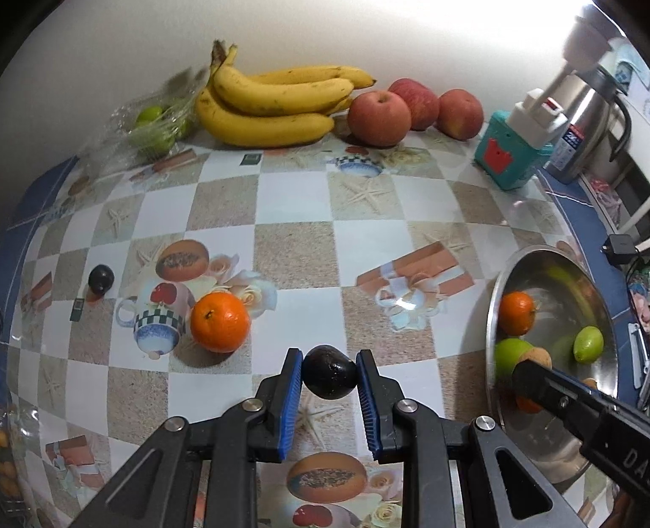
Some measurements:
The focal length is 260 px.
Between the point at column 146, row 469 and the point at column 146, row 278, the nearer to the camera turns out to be the point at column 146, row 469.
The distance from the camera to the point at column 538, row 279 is 20.1 cm.
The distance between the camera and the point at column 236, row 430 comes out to 6.3 cm.
